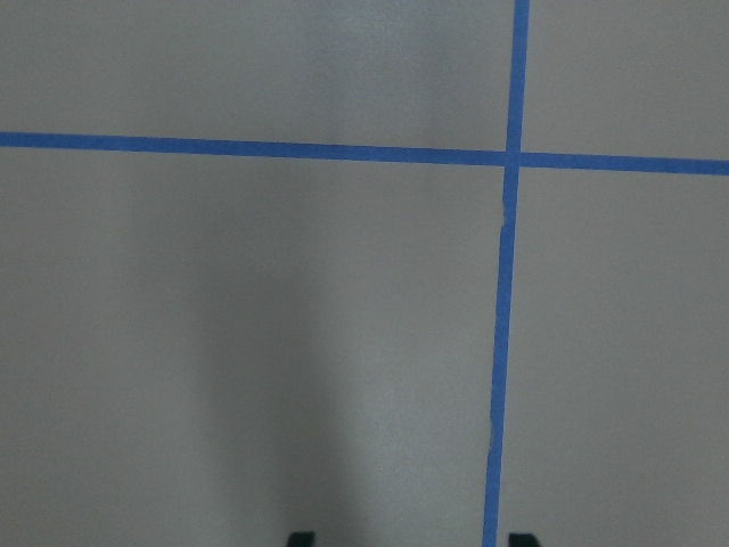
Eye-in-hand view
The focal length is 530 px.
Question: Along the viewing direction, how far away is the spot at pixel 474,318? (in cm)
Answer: The spot at pixel 474,318 sits about 36.1 cm away.

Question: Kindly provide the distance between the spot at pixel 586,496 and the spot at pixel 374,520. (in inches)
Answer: Somewhere around 5.9 in.

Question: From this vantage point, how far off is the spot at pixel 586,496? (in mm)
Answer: Estimated at 367 mm.

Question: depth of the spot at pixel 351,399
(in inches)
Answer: I'd say 14.4 in.

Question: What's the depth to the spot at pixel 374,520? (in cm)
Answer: 37.0 cm or so.

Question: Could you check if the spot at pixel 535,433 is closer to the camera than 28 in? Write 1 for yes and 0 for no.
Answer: 1

